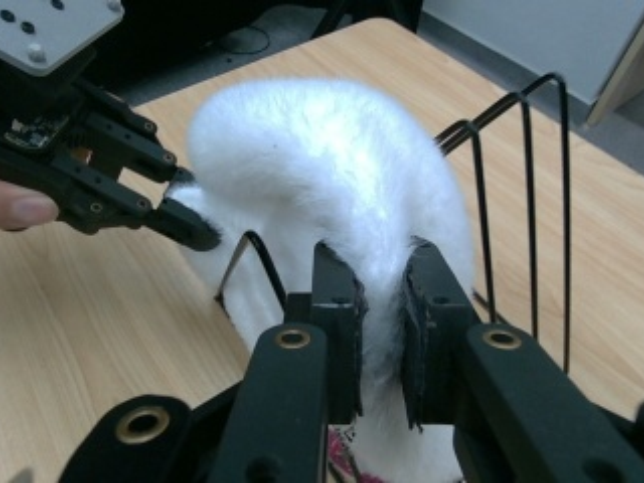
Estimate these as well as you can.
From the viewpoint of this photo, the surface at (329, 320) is 3.1 inches away.
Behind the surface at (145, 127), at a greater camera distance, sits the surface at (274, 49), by 56.1 inches.
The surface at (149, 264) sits 13.6 inches from the camera.
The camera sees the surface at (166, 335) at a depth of 12.1 inches.
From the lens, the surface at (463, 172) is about 15.8 inches away.
